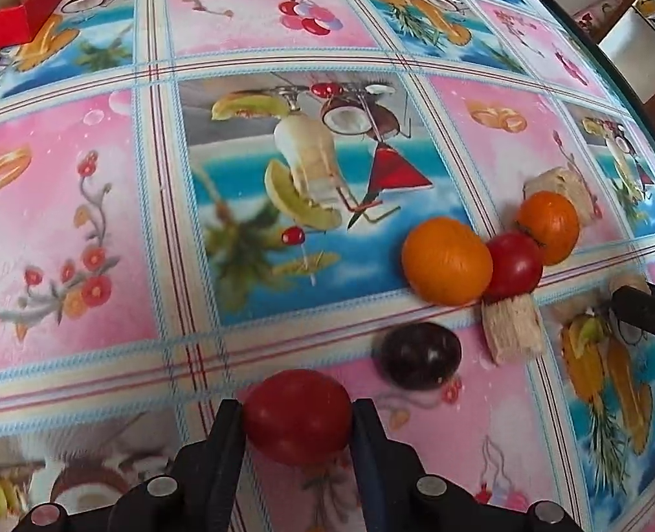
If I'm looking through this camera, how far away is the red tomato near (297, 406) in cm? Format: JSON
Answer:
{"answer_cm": 10.2}
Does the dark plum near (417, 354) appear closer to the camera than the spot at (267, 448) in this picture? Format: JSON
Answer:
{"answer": false}
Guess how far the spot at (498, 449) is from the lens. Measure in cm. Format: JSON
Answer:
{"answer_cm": 14.1}
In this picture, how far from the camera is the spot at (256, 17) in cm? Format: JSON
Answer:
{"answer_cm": 21.2}
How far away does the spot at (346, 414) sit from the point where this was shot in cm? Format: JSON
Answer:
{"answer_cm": 10.7}
